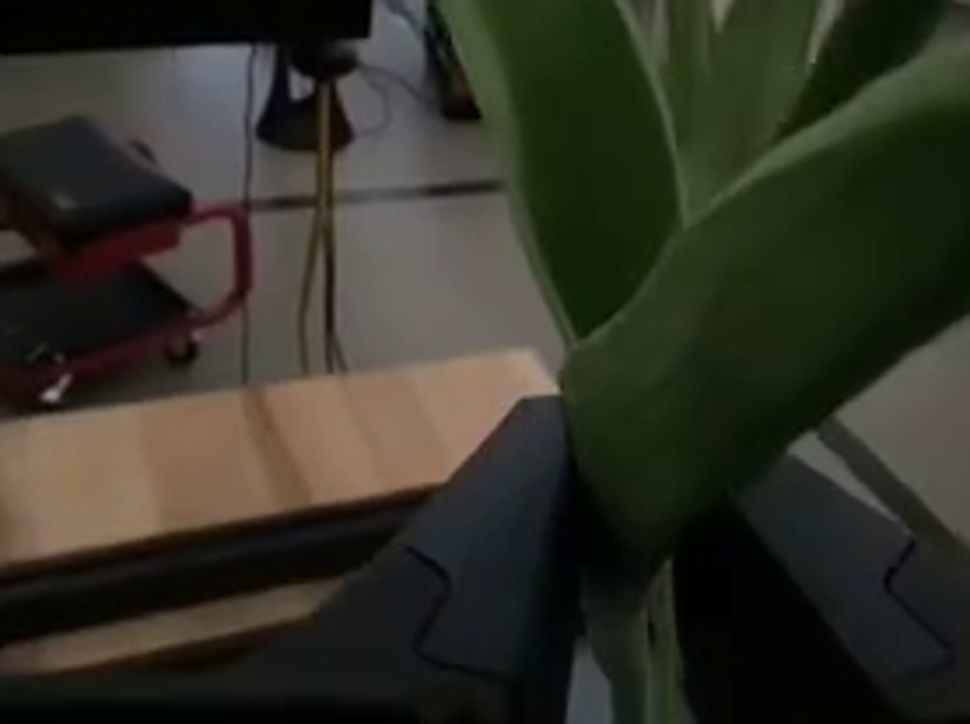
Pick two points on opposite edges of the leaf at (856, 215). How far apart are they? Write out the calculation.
Real span ≈ 1.4 cm
Endpoints: (795, 136), (944, 327)
Apparent span = √((944 - 795)² + (327 - 136)²) = 242 px
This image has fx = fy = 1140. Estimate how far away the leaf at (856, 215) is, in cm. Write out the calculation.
Distance from the camera = focal length · real span / apparent span = 1140 · 1.4 / 242 = 6.6 cm
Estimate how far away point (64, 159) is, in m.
1.887
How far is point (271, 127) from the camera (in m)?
2.821
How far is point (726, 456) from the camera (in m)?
0.079
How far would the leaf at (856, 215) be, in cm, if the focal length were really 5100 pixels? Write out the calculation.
Distance from the camera = focal length · real span / apparent span = 5100 · 1.4 / 242 = 29.5 cm
